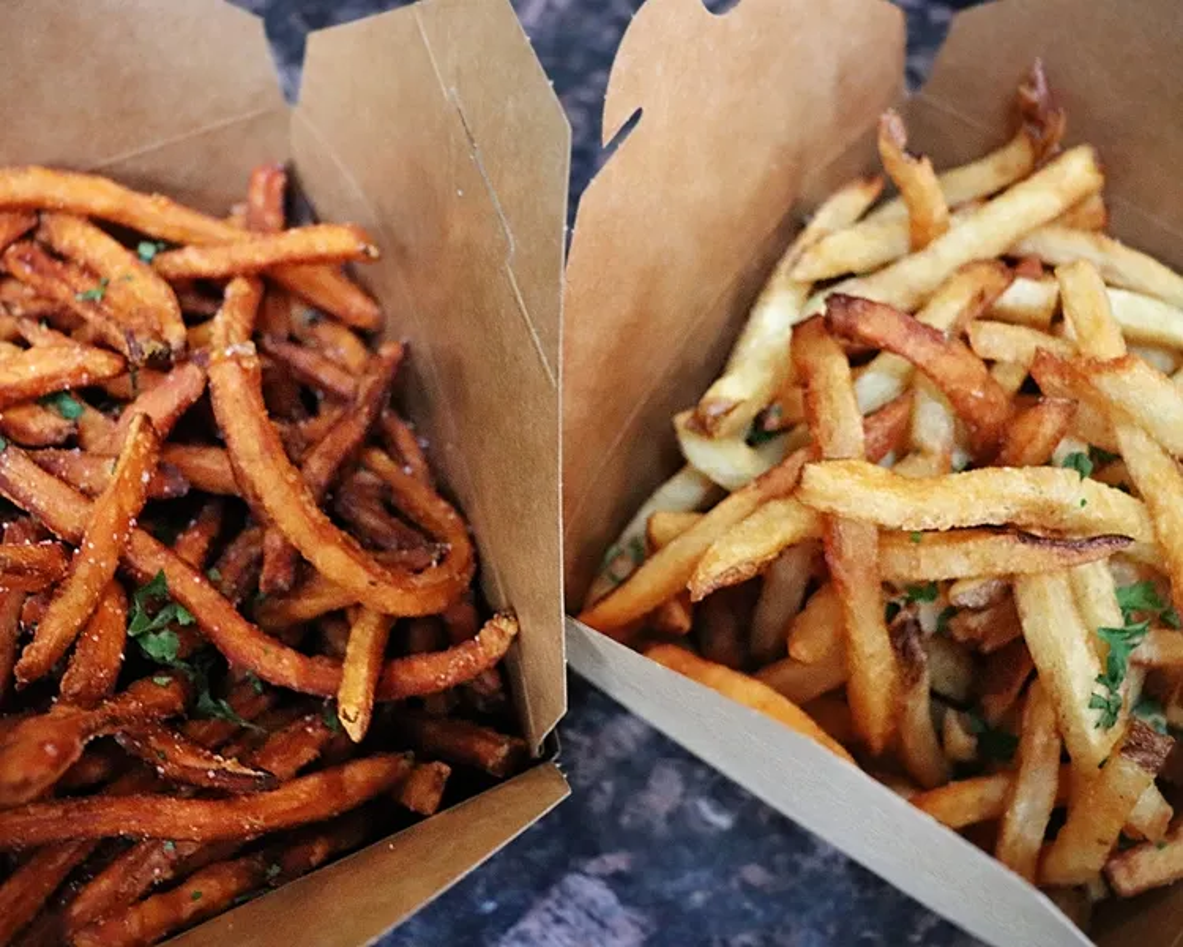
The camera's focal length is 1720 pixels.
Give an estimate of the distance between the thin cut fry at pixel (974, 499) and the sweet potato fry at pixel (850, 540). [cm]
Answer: about 2.3cm
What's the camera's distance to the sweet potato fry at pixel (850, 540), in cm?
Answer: about 31.3cm
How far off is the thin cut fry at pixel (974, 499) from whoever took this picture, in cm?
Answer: about 30.7cm
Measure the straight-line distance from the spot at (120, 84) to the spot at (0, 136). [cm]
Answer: about 2.8cm
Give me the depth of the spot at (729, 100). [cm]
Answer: about 35.0cm
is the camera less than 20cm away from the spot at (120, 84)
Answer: no
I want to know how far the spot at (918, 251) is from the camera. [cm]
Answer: about 35.5cm
